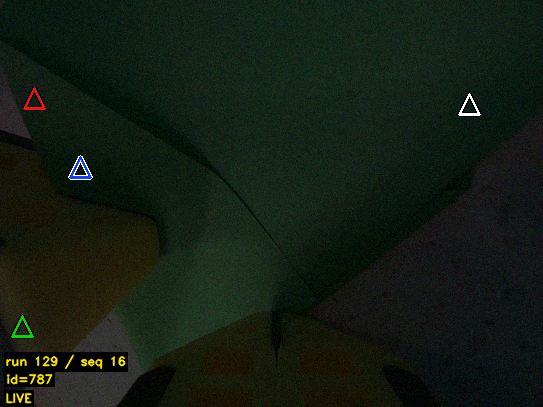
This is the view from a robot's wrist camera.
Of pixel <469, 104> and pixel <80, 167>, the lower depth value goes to pixel <469, 104>.
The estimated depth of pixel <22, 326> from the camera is 62 millimeters.
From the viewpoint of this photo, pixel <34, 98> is 81 millimeters away.
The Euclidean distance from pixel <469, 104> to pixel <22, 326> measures 90 millimeters.
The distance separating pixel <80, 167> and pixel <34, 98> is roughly 20 millimeters.
